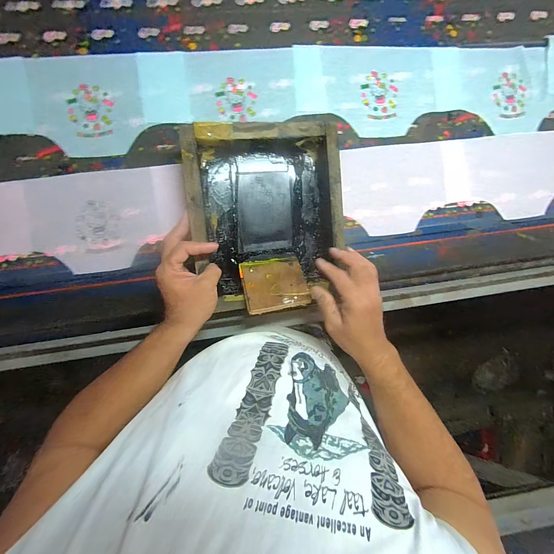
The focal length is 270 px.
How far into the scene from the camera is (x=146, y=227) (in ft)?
1.556

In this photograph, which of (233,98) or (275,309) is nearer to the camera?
(275,309)

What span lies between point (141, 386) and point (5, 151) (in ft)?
1.522

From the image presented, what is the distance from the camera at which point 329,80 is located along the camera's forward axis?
50.6 cm

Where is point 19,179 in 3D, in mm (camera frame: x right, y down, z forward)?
(-434, -164, 454)

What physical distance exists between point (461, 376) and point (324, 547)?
1.762 metres

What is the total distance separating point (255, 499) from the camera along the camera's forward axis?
0.228 metres

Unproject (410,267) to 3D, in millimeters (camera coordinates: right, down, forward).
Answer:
(272, -19, 550)

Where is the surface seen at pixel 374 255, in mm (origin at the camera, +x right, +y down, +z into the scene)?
(189, -42, 526)

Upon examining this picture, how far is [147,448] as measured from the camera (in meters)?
0.275

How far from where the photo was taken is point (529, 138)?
1.806ft

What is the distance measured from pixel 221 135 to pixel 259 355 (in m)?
0.333

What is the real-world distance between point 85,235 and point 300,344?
410 millimetres

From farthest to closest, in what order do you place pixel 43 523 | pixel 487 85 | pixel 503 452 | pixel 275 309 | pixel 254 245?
pixel 503 452 > pixel 487 85 > pixel 254 245 > pixel 275 309 > pixel 43 523

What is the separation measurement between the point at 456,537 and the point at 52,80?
2.640ft

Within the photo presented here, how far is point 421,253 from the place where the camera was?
1.771 ft

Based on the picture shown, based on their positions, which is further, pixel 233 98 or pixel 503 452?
pixel 503 452

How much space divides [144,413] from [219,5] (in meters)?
0.681

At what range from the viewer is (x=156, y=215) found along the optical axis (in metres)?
0.475

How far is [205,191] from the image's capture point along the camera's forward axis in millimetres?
447

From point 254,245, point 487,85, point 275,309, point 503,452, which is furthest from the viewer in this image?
point 503,452

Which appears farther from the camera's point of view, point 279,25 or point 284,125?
point 279,25

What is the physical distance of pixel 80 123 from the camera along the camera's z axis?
462mm
